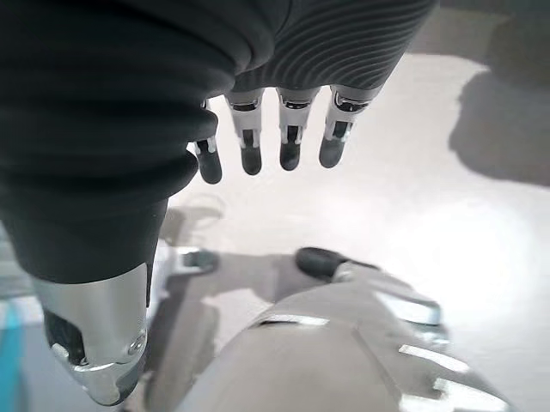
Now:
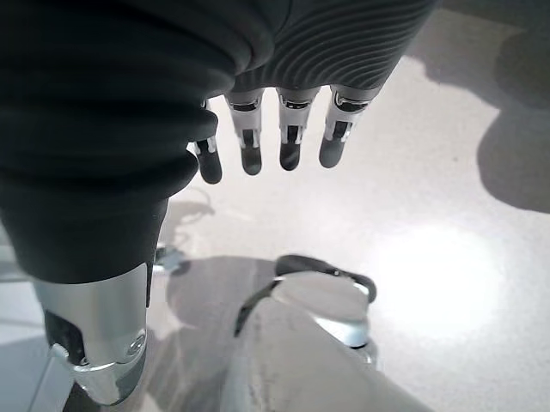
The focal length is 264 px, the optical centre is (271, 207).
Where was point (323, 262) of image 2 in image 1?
[337, 253]
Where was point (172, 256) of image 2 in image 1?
[202, 258]
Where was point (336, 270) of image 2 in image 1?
[350, 260]
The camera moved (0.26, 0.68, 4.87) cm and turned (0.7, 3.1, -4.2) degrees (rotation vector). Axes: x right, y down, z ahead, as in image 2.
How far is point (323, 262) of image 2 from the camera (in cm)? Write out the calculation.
Match in image 1: (337, 253)
Lens distortion: small
Corrected for the turn = (337, 253) rotated by (-0.7, -3.1, 4.2) degrees = (319, 260)
Shift in x = 319 - 323 = -4 px, too small to triangulate
Estimated depth ~ 49.4 cm
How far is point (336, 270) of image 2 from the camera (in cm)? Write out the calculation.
Match in image 1: (350, 260)
Lens distortion: small
Corrected for the turn = (350, 260) rotated by (-0.7, -3.1, 4.2) degrees = (331, 268)
Shift in x = 331 - 336 = -5 px, too small to triangulate
Estimated depth ~ 48.3 cm
